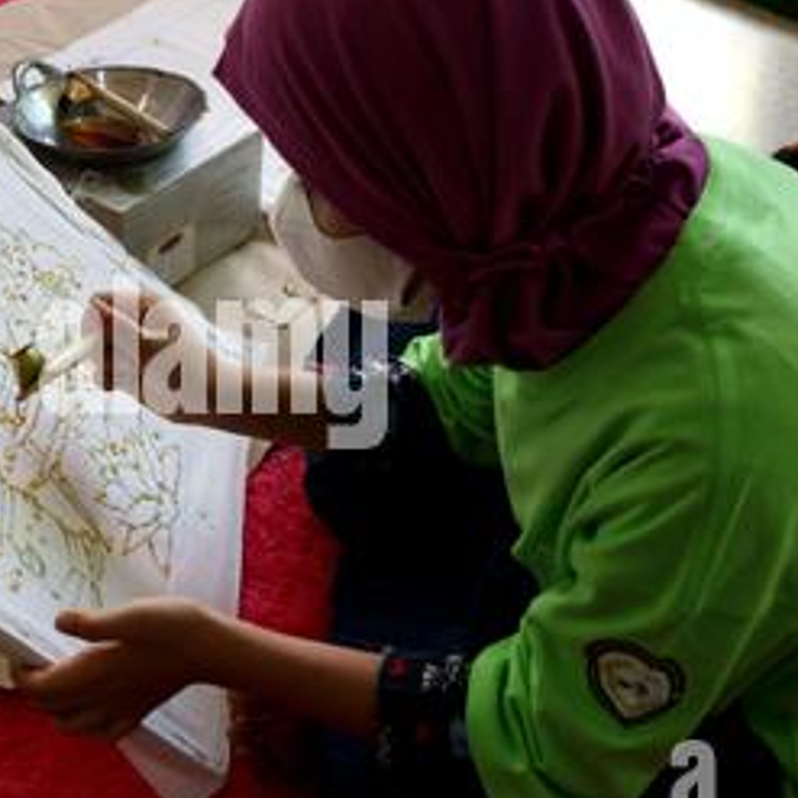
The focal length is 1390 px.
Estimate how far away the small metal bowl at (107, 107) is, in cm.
122.6
